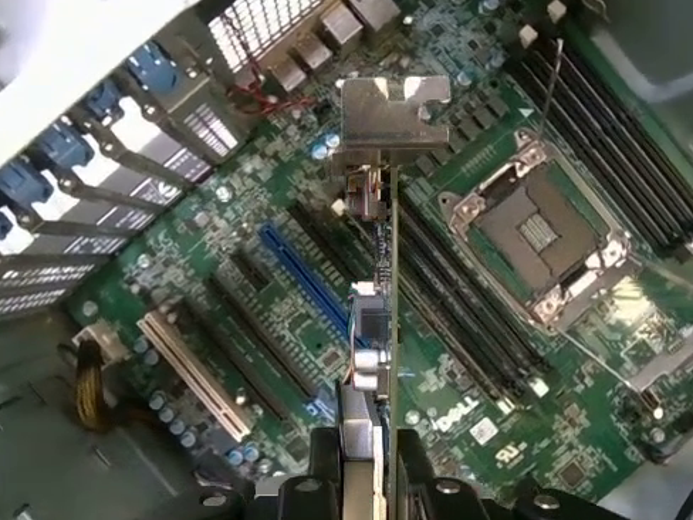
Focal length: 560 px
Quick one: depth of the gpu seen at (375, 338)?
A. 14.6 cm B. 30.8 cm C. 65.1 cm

A

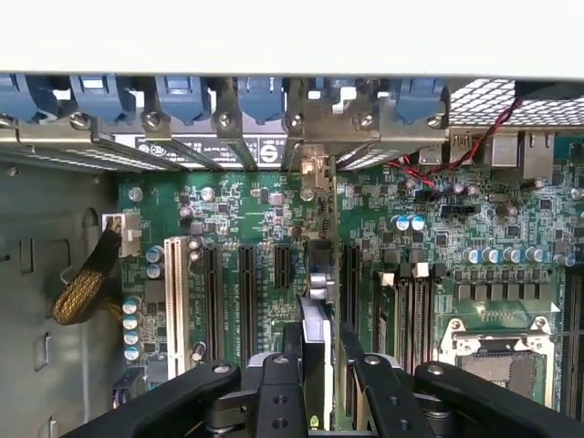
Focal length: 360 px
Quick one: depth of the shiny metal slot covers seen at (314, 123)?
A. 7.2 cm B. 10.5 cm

B

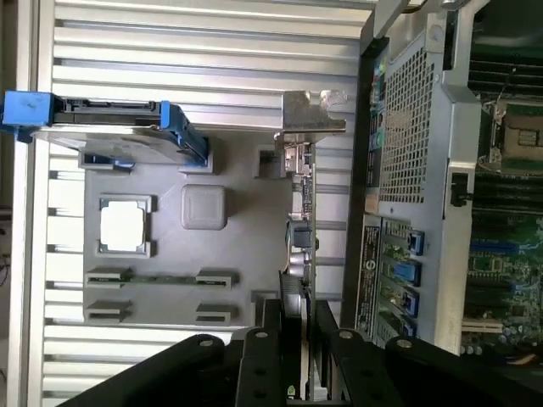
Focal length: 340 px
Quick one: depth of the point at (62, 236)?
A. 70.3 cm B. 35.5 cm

B

